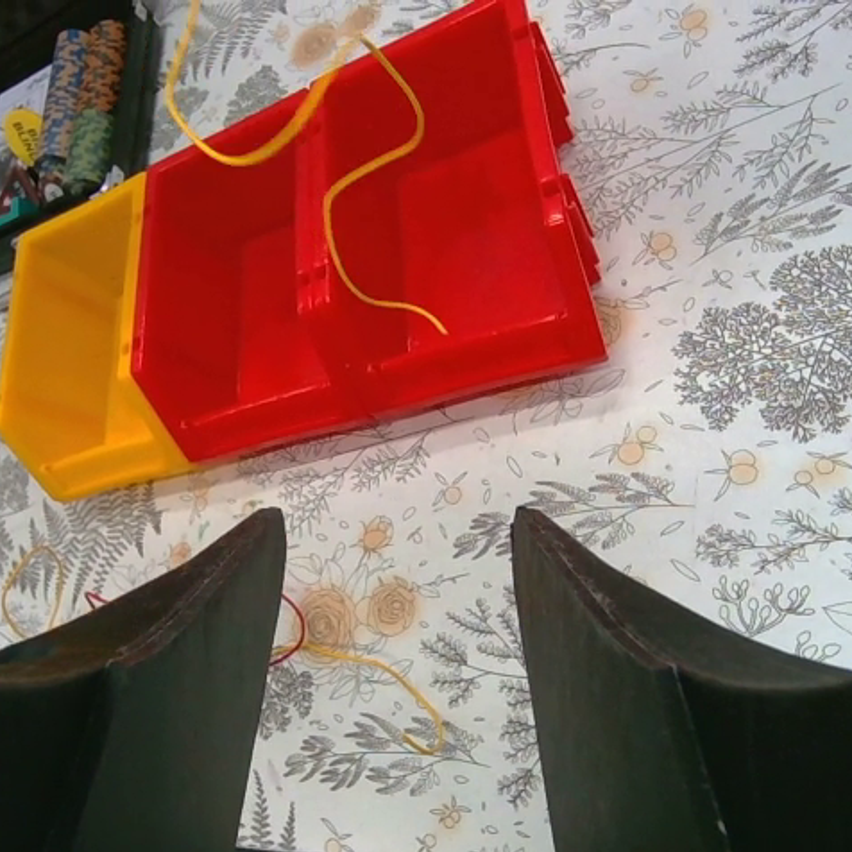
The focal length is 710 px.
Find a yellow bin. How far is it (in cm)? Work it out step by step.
Position in the image: (74, 416)
Edges: (55, 219), (99, 491)
Size in the image = sqrt((99 - 55)^2 + (491 - 219)^2) = 276 px
True size ≈ 18.2 cm
Depth = focal length * true size / size in the image = 710 * 18.2 / 276 = 46.8 cm
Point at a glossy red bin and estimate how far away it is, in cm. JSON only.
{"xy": [256, 353], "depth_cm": 44.6}
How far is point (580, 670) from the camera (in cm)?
9.1
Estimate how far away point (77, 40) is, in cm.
59.8
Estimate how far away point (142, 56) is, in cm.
57.9
